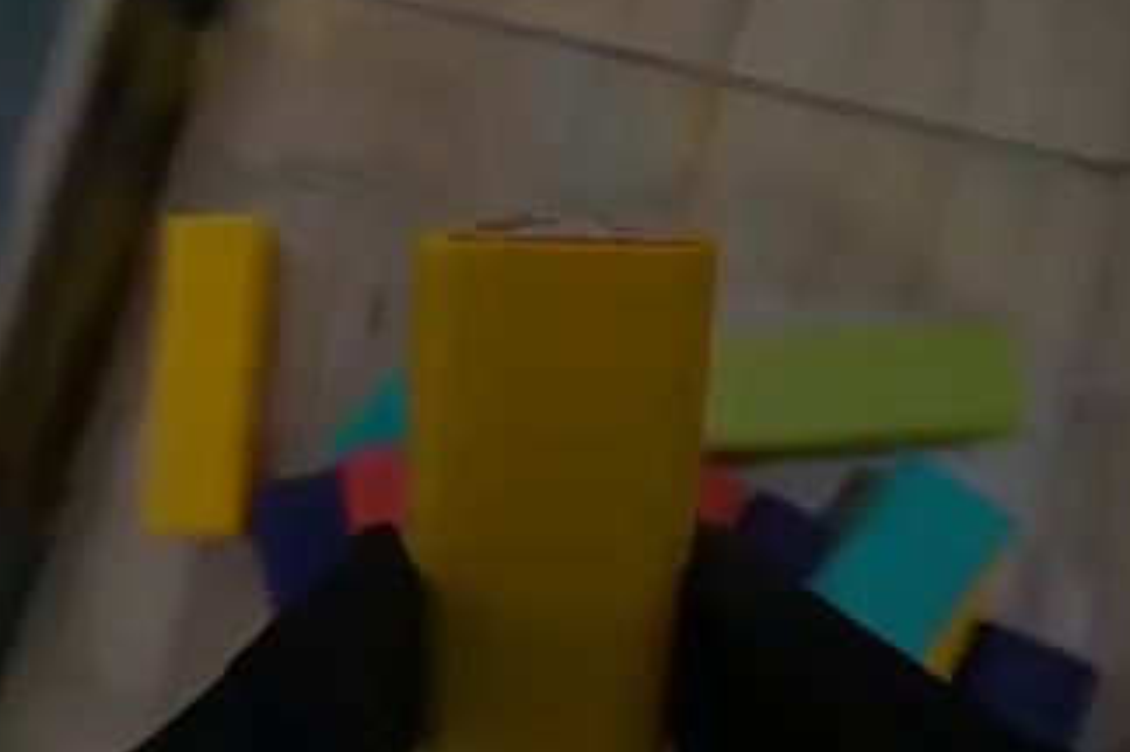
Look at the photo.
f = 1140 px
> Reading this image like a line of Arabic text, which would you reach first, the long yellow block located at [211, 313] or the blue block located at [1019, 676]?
the blue block
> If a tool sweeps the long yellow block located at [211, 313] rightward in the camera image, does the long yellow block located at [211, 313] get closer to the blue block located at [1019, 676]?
yes
